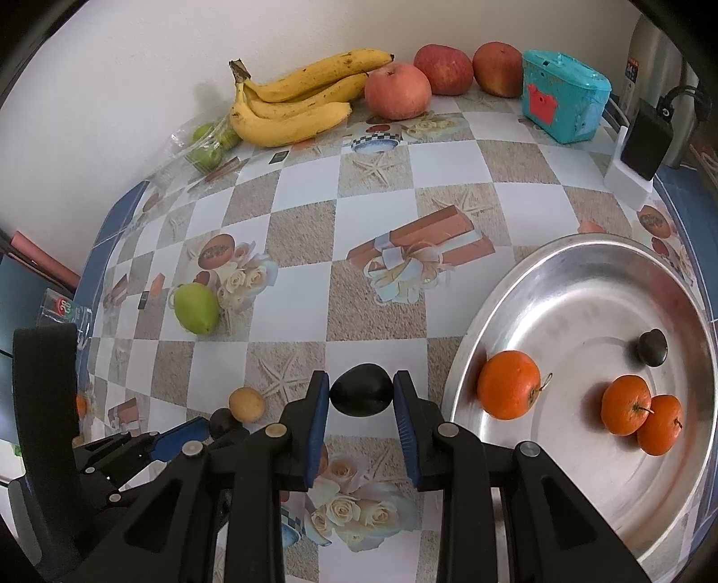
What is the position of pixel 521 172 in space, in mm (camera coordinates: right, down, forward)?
(139, -115, 183)

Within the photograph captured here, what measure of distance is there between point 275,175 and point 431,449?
0.931ft

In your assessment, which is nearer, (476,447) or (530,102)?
(476,447)

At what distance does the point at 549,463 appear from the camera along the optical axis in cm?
5.6

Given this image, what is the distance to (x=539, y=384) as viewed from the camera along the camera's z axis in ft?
0.371

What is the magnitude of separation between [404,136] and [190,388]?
30.9cm

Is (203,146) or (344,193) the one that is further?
(203,146)

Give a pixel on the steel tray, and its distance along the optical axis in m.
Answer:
(579,286), 0.137 m

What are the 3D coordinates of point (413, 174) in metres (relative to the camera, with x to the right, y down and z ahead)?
(0.047, -0.113, 0.210)

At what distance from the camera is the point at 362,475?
14.5 cm

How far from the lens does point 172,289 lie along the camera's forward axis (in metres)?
0.254

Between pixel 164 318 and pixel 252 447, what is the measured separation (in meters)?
0.252

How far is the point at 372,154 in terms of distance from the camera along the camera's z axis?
0.232 meters

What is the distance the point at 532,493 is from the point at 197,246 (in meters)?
0.331

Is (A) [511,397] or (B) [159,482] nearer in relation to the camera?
(B) [159,482]

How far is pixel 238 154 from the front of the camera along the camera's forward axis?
0.320 meters

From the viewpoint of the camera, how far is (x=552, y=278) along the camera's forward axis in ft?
0.441

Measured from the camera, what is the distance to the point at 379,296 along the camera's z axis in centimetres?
18.3
